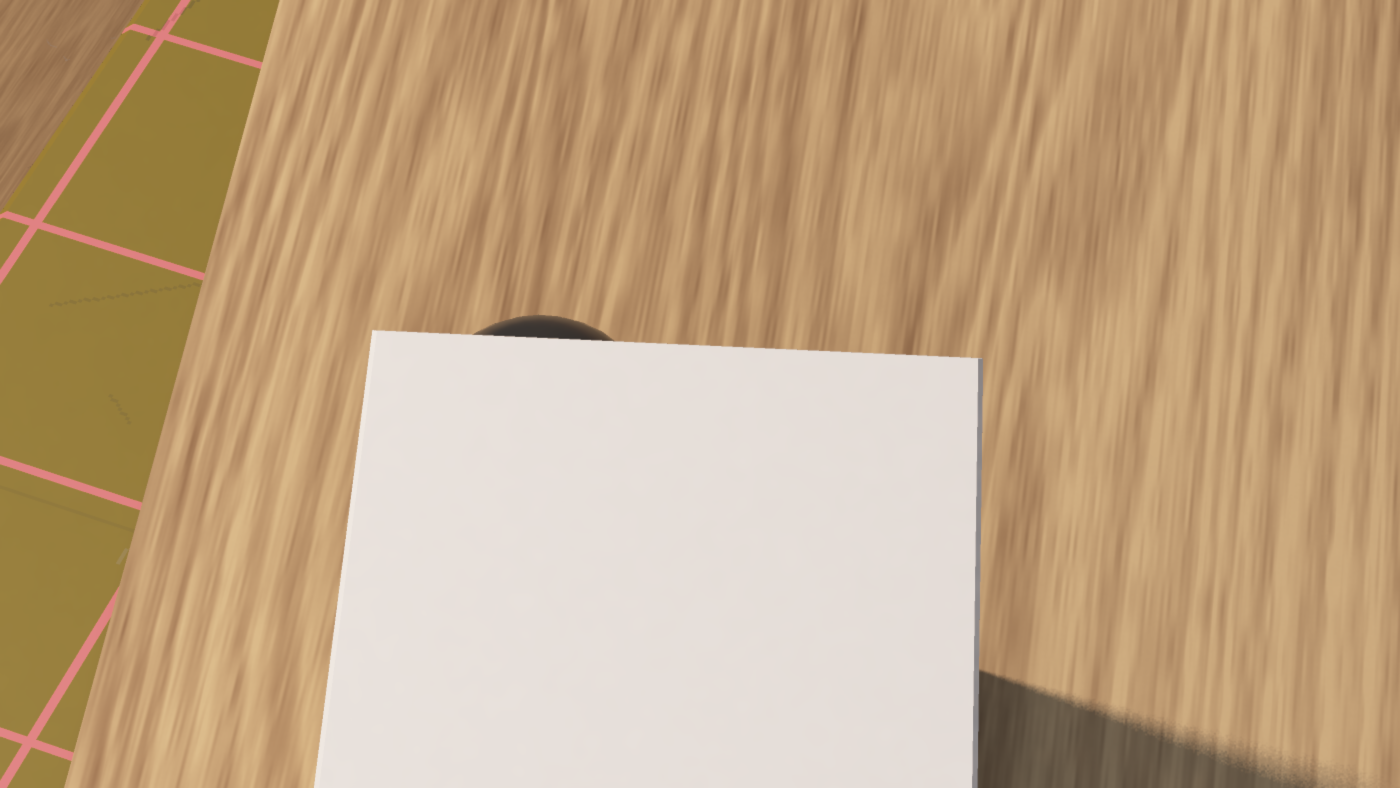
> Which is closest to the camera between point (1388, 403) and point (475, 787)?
point (475, 787)
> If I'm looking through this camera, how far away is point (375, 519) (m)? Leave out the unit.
0.670
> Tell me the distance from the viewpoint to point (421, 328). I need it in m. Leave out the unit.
0.797
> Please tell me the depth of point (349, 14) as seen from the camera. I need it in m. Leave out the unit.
0.846
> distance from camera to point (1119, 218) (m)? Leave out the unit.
0.815
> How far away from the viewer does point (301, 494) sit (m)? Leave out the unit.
0.772
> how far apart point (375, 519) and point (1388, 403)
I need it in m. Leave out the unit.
0.204
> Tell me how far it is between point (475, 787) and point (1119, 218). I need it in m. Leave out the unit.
0.223
